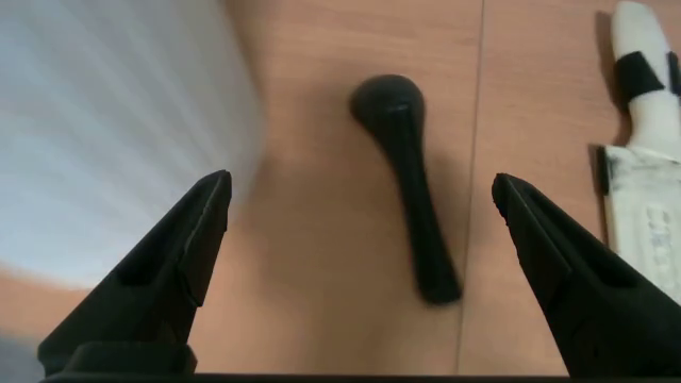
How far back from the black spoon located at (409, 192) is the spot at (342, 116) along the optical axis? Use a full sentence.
The range offset of the spot at (342, 116) beyond the black spoon located at (409, 192) is 44 millimeters.

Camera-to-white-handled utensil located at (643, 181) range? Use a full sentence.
The picture puts the white-handled utensil located at (643, 181) at a depth of 229 millimeters.

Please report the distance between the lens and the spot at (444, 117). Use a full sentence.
The spot at (444, 117) appears at a camera distance of 279 millimeters.

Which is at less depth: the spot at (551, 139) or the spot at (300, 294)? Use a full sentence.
Between the spot at (551, 139) and the spot at (300, 294), the one more in the foreground is the spot at (300, 294).

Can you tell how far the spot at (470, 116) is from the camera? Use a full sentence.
Seen from the camera, the spot at (470, 116) lies at a depth of 279 millimeters.

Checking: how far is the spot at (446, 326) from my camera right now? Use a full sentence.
The camera is separated from the spot at (446, 326) by 202 millimeters.

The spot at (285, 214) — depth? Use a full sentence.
Seen from the camera, the spot at (285, 214) lies at a depth of 235 millimeters.

